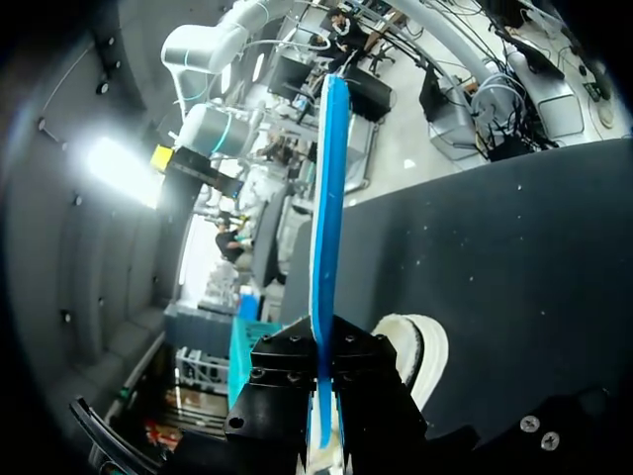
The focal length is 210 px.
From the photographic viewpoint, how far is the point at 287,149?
3.419 m

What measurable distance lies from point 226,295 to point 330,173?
18.408 ft

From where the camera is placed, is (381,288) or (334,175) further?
(381,288)

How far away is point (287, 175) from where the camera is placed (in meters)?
3.411

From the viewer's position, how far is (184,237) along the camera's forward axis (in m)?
4.477

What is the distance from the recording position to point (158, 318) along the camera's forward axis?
3652 mm

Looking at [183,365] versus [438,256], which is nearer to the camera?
[438,256]

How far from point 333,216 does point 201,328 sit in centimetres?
184.9

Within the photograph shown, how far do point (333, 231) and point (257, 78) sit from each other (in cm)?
631.4

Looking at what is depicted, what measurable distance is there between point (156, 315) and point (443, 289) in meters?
5.613

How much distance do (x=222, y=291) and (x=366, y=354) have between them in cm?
560.8

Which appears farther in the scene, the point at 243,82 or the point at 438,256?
the point at 243,82

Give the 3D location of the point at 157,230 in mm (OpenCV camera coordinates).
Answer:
(-3741, -307, 3658)

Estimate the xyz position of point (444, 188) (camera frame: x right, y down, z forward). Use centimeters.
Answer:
(14.7, -6.6, 21.6)

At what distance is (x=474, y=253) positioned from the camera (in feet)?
0.539

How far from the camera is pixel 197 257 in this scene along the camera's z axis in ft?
15.169

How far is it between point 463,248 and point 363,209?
0.226m

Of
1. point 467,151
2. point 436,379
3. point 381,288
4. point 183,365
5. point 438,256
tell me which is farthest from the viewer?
point 183,365

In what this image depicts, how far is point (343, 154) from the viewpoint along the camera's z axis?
7.7 cm

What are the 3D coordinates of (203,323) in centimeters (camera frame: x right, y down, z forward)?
(-99.4, 66.1, 144.9)

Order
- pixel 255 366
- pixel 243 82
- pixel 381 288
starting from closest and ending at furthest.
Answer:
pixel 255 366 < pixel 381 288 < pixel 243 82

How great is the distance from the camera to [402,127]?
1494mm

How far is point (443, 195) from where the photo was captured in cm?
21.5
